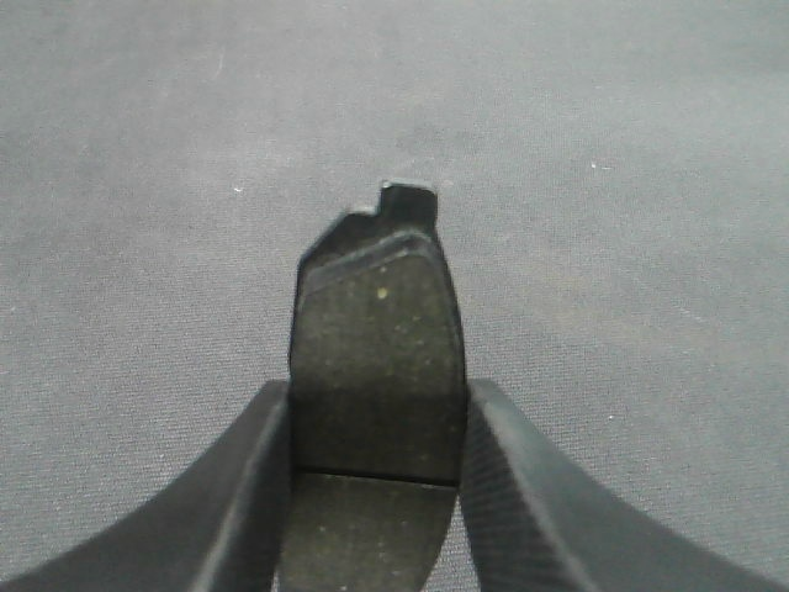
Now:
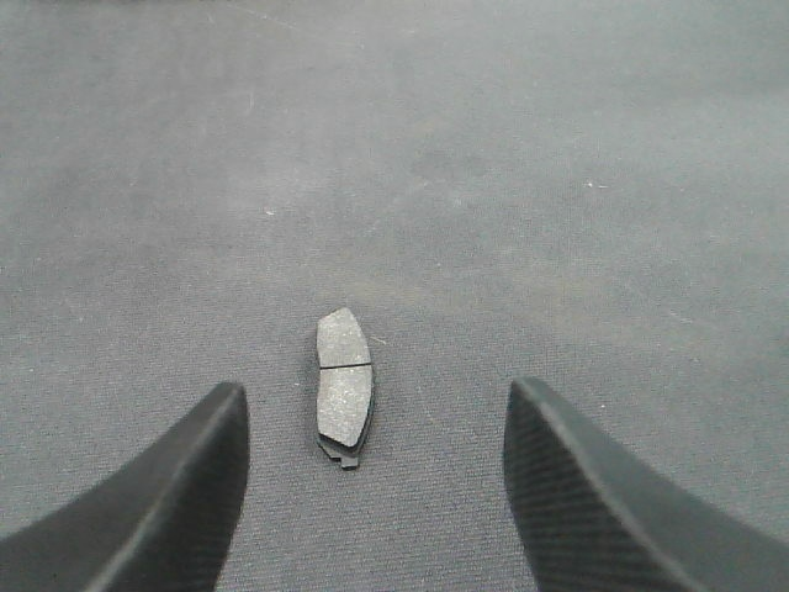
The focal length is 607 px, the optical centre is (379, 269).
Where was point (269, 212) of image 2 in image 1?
[236, 189]
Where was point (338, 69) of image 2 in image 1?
[318, 32]
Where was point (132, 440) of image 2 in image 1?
[67, 455]
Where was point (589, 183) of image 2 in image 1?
[592, 164]
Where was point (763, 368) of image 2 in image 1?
[785, 374]
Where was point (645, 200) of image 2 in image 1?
[653, 184]
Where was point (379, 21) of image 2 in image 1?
out of view
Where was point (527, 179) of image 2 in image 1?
[524, 158]
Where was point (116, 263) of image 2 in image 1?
[58, 243]
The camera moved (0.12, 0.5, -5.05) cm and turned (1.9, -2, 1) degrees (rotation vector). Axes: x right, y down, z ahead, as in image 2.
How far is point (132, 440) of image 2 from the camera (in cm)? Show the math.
In image 1: (67, 455)
Lens distortion: small
Corrected for the turn = (67, 455) rotated by (-1.9, 2, -1) degrees = (94, 479)
Parallax in y = 479 - 440 = 39 px
Pixels from centre = 479 - 269 = 210 px
Depth = (focal length * move down - pixels from centre * move ahead) / parallax = (607 * 0.5 - 210 * (-5.05)) / 39 = (303.5 - (-1060.5)) / 39 = 1364 / 39 = 35.0 cm
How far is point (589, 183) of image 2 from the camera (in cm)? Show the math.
In image 1: (592, 164)
Lens distortion: small
Corrected for the turn = (592, 164) rotated by (-1.9, 2, -1) degrees = (613, 179)
Parallax in x = 613 - 589 = 24 px
Pixels from centre = 613 - 379 = 234 px
Depth = (focal length * move right - pixels from centre * move ahead) / parallax = (607 * 0.12 - 234 * (-5.05)) / 24 = (72.84 - (-1181.7)) / 24 = 1254.54 / 24 = 52.3 cm
